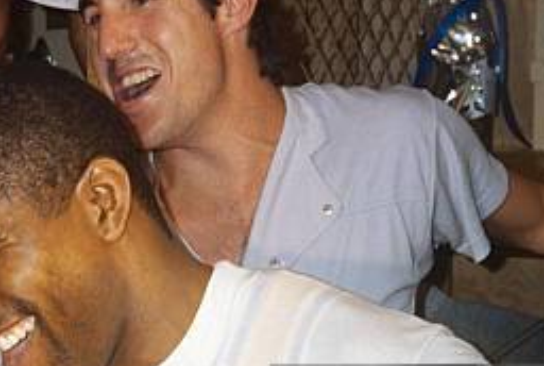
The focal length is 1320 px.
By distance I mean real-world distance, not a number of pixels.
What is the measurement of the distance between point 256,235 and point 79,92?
20 centimetres

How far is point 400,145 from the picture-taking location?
1.23m

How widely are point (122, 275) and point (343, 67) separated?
12.8 inches

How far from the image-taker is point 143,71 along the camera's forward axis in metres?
1.14

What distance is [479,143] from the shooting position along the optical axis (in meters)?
1.24

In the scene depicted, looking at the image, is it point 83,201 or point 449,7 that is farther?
point 449,7

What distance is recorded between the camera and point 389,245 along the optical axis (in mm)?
1202

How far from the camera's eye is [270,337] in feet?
3.64

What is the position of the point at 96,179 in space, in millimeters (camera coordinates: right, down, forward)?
(-142, -3, 1064)

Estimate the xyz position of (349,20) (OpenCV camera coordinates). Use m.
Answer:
(0.07, -0.15, 1.26)

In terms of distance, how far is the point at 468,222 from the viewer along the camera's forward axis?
123cm

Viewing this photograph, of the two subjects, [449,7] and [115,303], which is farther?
[449,7]

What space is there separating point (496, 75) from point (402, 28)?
0.32ft

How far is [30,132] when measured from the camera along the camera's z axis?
1049 millimetres

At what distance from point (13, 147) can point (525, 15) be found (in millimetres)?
507

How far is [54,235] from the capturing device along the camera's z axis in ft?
3.42

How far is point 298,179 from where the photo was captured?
3.90ft

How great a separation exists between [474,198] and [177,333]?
0.32 meters

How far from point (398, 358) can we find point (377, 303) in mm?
65

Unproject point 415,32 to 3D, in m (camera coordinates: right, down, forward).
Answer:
(0.13, -0.14, 1.27)
